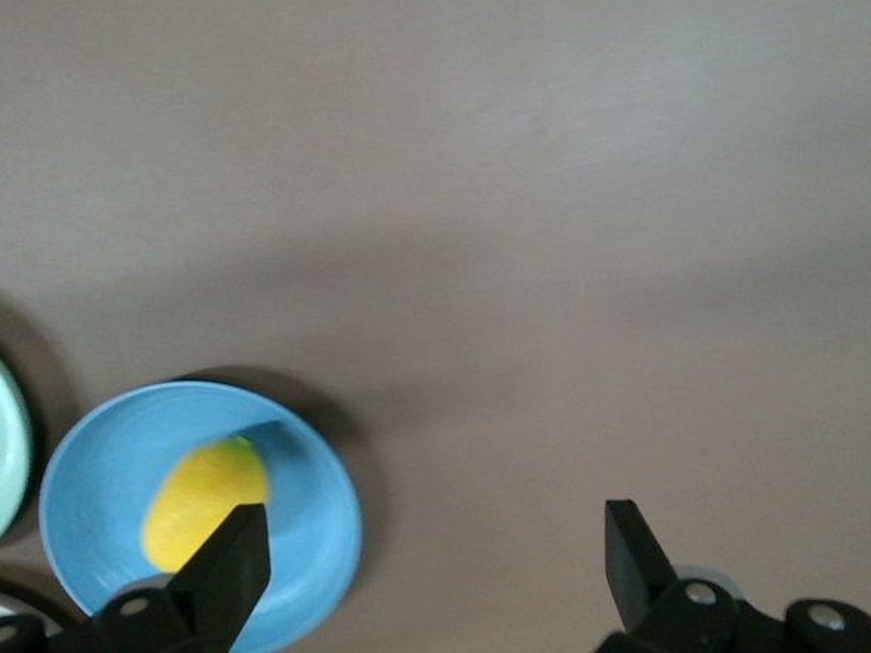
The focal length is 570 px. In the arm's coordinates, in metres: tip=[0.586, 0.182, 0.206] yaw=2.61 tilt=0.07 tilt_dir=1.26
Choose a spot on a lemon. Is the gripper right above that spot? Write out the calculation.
Lemon: at (194, 501)
Spot straight below the gripper: (451, 331)
Gap right in the image ≈ -0.150 m
Gap up in the image ≈ -0.086 m
Image right, in the arm's axes = (cos(yaw), sin(yaw)) = (cos(2.61), sin(2.61)) = (-0.862, 0.507)
Image up, in the arm's axes = (-sin(yaw), cos(yaw)) = (-0.507, -0.862)
Move = gap right × image right + gap up × image up = -0.150 × (-0.862, 0.507) + (-0.086) × (-0.507, -0.862) = (0.173, -0.002) m
New position = tip + move = (0.586, 0.182) + (0.173, -0.002) = (0.759, 0.180) m
Length of the move = √(0.173² + (-0.002)²) = 0.173 m
Lined up (within 0.02 m)? 0.173 ≥ 0.02, so no
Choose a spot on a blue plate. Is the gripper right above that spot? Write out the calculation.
Blue plate: at (320, 520)
Spot straight below the gripper: (451, 331)
Gap right in the image ≈ -0.091 m
Gap up in the image ≈ -0.129 m
Image right, in the arm's axes = (cos(yaw), sin(yaw)) = (cos(2.61), sin(2.61)) = (-0.862, 0.507)
Image up, in the arm's axes = (-sin(yaw), cos(yaw)) = (-0.507, -0.862)
Move = gap right × image right + gap up × image up = -0.091 × (-0.862, 0.507) + (-0.129) × (-0.507, -0.862) = (0.144, 0.065) m
New position = tip + move = (0.586, 0.182) + (0.144, 0.065) = (0.730, 0.247) m
Length of the move = √(0.144² + 0.065²) = 0.158 m
Lined up (within 0.02 m)? 0.158 ≥ 0.02, so no
